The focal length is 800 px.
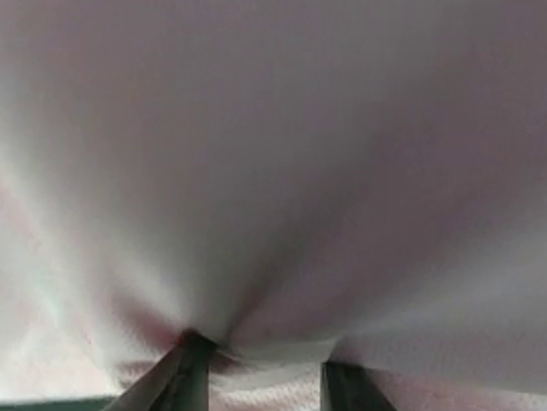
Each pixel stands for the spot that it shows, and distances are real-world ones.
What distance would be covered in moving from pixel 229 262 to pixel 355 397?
1.46 inches

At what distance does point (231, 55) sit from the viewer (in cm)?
10.9

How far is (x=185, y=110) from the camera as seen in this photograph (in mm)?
116

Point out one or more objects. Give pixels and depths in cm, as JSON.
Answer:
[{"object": "pink t-shirt", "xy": [335, 21], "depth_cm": 10.2}]

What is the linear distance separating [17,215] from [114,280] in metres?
0.021

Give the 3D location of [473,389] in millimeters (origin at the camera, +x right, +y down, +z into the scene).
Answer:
(41, 38, 162)

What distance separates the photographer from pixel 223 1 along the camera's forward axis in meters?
0.103

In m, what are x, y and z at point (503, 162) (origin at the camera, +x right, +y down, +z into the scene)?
(0.033, -0.006, 0.115)

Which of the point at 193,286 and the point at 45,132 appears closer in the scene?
the point at 45,132

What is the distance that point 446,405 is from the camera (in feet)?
0.544

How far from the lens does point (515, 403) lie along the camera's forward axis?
0.535ft

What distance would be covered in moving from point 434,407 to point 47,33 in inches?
4.26

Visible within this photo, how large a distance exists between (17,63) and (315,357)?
0.078 m

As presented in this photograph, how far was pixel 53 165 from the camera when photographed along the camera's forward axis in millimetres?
127

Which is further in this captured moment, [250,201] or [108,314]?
[108,314]

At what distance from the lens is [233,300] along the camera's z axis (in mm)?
144

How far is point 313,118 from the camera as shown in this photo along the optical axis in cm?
11.3
